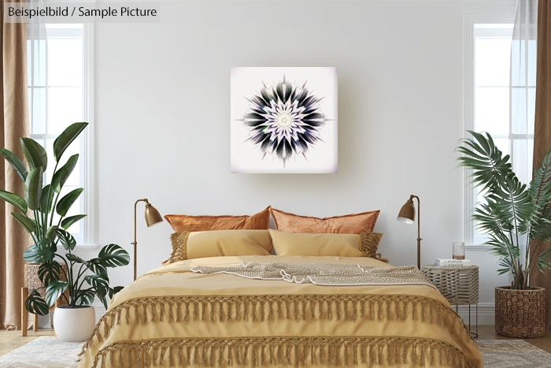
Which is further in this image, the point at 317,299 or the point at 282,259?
the point at 282,259

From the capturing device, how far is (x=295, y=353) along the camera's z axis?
2.91 metres

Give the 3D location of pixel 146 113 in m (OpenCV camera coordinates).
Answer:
(-1.19, -0.65, 5.23)

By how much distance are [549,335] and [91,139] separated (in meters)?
4.42

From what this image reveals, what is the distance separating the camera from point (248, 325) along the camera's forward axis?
2.99 meters

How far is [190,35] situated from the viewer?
5.25 meters

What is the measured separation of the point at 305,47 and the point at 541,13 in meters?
2.14

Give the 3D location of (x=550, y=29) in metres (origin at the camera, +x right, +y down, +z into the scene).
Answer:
(2.49, -1.40, 5.11)

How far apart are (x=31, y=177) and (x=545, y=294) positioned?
4.43m

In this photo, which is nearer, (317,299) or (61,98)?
(317,299)

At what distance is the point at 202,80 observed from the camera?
207 inches

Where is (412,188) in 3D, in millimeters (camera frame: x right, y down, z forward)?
(1268, 44, 5242)

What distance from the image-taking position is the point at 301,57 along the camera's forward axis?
525 cm

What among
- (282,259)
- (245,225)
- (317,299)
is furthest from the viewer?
(245,225)

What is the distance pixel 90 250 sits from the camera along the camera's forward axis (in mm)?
5223

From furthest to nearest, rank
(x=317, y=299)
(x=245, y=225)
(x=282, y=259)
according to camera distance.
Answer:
(x=245, y=225) → (x=282, y=259) → (x=317, y=299)

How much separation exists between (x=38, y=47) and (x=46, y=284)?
218 centimetres

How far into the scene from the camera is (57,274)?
4.52 meters

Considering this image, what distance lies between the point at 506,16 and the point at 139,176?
12.2ft

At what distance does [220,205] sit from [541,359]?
2.88m

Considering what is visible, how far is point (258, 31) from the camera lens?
5254 mm

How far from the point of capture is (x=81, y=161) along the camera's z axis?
5285 millimetres
